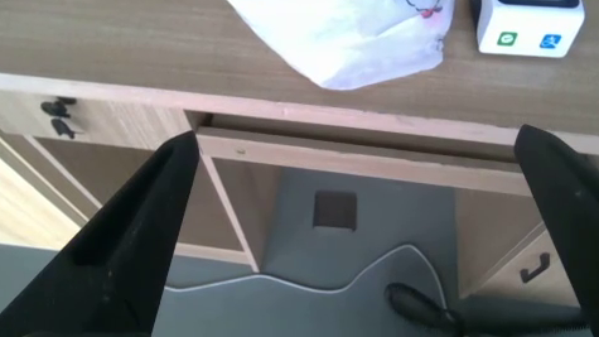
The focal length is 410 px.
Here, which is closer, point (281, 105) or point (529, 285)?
point (281, 105)

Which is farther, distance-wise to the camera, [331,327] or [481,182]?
[331,327]

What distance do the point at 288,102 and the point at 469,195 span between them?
737 mm

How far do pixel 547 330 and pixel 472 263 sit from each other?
260mm

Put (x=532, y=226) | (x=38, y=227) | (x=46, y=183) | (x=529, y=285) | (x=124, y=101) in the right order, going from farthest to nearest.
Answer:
(x=38, y=227) > (x=529, y=285) > (x=46, y=183) > (x=532, y=226) > (x=124, y=101)

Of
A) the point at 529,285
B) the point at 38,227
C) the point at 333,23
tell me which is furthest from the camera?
the point at 38,227

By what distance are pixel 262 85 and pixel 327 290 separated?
0.71m

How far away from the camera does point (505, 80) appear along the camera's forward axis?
1.422ft

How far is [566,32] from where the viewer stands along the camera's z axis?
0.42 meters

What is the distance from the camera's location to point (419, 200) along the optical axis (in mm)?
1138

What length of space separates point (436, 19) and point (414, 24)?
0.092ft

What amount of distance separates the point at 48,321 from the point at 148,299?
28 millimetres

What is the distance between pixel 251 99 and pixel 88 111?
225 millimetres

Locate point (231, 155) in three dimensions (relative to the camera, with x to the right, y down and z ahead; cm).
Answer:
(-8.8, -1.5, 55.7)

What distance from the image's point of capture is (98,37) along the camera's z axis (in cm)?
48.3

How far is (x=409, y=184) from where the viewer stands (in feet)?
3.83

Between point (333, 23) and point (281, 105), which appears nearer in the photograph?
point (333, 23)

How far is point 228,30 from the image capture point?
482mm

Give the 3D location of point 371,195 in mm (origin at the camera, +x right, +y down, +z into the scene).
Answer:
(204, 76, 1151)

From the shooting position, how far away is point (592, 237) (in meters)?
0.09

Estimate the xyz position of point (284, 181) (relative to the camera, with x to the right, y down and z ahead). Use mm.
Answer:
(-37, 39, 1187)

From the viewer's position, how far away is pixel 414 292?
1.00 m

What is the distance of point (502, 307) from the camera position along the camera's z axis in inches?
38.41
